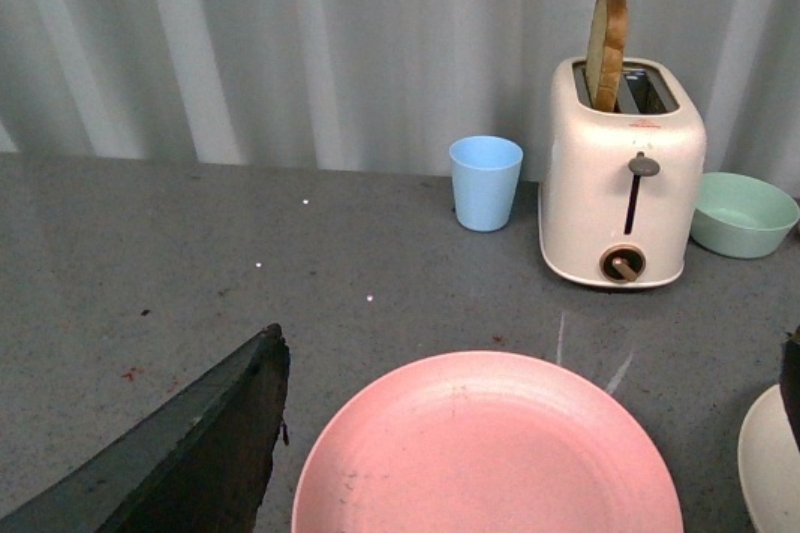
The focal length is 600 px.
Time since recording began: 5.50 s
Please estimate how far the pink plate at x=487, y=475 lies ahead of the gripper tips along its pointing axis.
18.1 cm

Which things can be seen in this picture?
Toaster, bread, blue cup, green bowl, pink plate, white dish, dark gripper fingers, curtain

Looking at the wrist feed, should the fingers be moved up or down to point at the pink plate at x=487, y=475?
Down

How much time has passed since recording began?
5.50 seconds have passed since recording began.

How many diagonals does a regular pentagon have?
A regular pentagon has five diagonals.

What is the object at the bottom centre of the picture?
A pink plate

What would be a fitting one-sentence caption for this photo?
A slice of bread sticks out of a cream toaster on a dark grey table set with colourful dishes.

